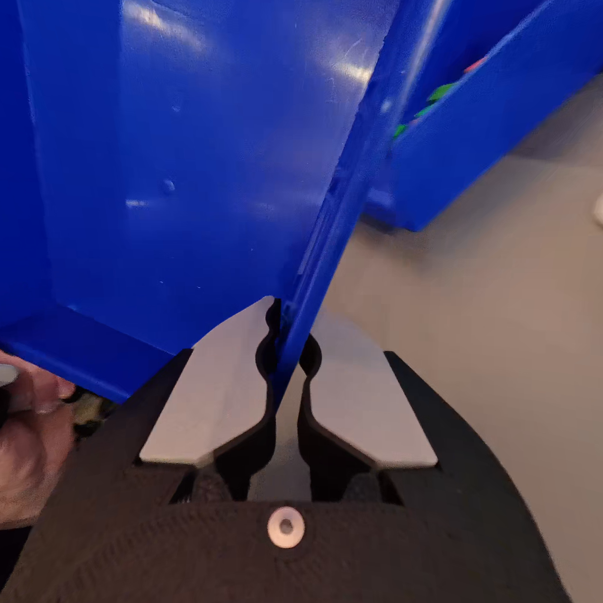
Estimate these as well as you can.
> Give me the range from the camera to the point at (178, 168). Measure in cm. Format: JSON
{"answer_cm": 16.8}
> Can you tell how far the point at (116, 386) is from the camera (cm)? Format: JSON
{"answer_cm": 19.2}
> Find the depth of the point at (242, 124). Measure in cm. Format: JSON
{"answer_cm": 15.5}
> Along the viewing direction, how far away is the point at (428, 192) (cm)? Format: JSON
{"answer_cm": 28.8}
> If you measured straight from the point at (307, 362) to the point at (242, 124) with a ruler, what would you get (cm)? Format: JSON
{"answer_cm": 12.5}
> I'd like to know the distance between the point at (428, 192) and the point at (116, 386). Measure in cm. Format: JSON
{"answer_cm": 30.0}
